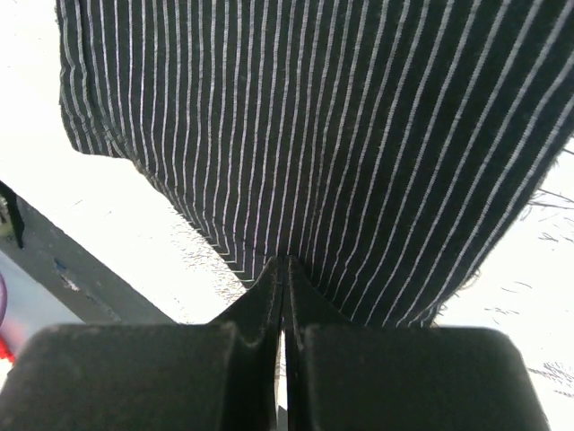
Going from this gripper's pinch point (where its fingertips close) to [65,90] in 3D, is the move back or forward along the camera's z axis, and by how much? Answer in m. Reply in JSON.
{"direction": "forward", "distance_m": 0.021}

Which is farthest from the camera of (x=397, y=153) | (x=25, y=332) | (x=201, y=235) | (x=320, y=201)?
(x=25, y=332)

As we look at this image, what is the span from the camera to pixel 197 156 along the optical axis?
152 mm

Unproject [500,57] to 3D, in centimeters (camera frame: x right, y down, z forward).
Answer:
(5.5, -4.1, 8.9)

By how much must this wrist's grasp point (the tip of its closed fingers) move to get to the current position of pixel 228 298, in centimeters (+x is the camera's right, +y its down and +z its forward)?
(-3.1, 2.4, 4.5)

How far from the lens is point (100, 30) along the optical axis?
5.65 inches

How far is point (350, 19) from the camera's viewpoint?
10.0 centimetres

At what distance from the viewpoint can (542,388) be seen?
0.402 feet

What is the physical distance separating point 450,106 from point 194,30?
9.1cm

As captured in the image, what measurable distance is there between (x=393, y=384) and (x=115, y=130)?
0.571ft

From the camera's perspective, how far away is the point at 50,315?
1.278 feet

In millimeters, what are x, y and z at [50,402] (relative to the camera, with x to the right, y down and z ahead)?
(-20, 16, 30)

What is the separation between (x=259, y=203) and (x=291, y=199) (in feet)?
0.05

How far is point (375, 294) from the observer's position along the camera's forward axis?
5.61 inches

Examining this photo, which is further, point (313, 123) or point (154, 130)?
point (154, 130)

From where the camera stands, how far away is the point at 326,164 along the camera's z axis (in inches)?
4.95

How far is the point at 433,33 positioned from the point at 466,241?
2.47 inches

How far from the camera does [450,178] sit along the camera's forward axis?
4.20 inches

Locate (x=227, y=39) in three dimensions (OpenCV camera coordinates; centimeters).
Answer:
(-2.1, -6.2, 12.1)

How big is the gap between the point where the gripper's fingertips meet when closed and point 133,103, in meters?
0.10

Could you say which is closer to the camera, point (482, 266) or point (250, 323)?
point (250, 323)

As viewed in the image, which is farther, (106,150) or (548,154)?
(106,150)

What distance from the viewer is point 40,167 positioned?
0.24 m

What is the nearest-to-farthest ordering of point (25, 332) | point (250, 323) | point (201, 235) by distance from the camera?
point (250, 323) → point (201, 235) → point (25, 332)

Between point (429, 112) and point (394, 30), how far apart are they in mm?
25

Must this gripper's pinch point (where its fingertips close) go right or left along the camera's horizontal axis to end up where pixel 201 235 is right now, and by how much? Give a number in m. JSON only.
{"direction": "left", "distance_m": 0.043}

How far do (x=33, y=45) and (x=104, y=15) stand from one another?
0.225 feet
